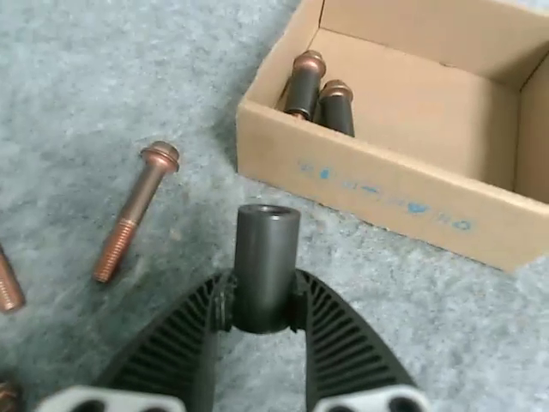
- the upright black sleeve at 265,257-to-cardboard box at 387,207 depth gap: 68 millimetres.
